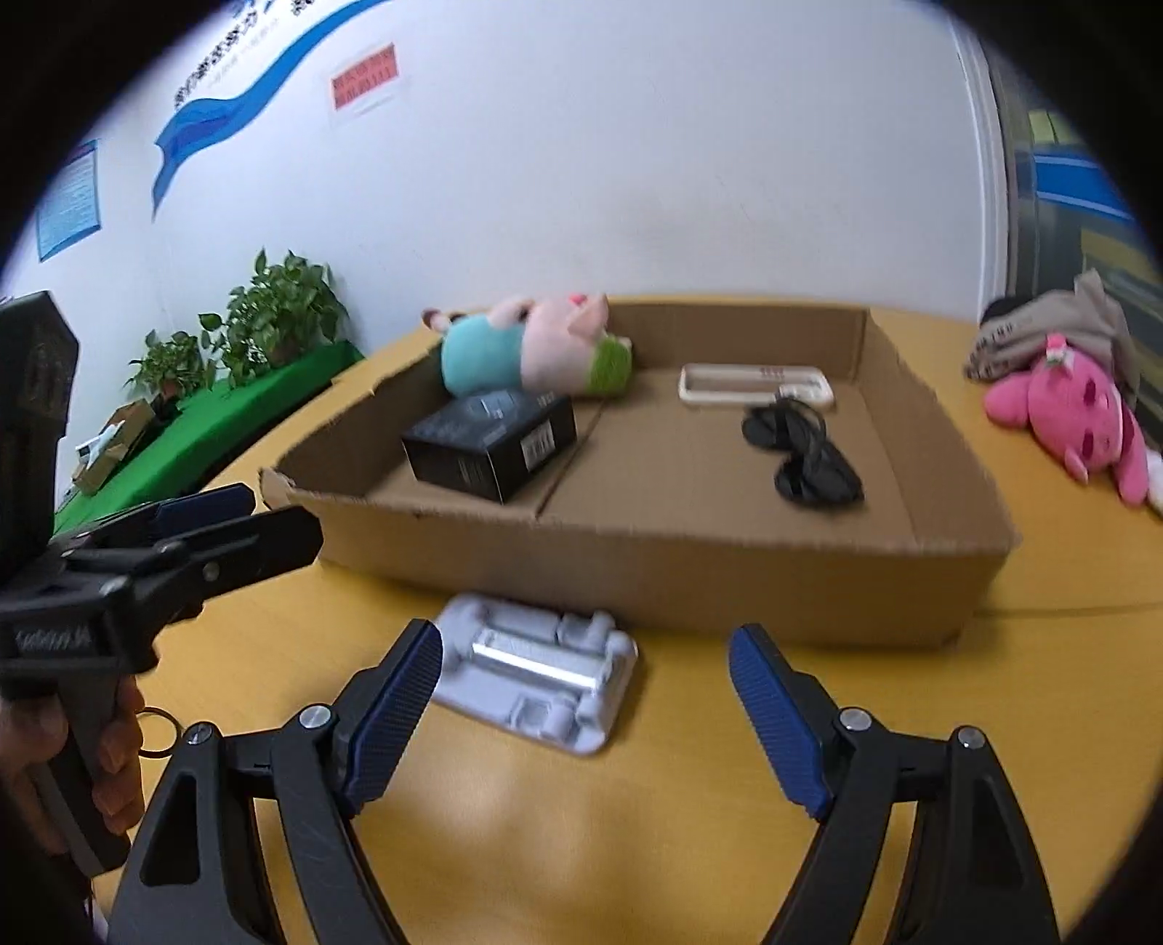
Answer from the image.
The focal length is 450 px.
> Any idea how wide the black box at (482, 444) is (cm)? Roughly is fine.
About 14 cm.
> What distance is the black box at (482, 444) from the camera at (cm)? Roughly is fine.
About 29 cm.
> Can you tell me which is farther away, the brown cardboard box at (733, 556) or the plush pig at (543, 346)?
The plush pig.
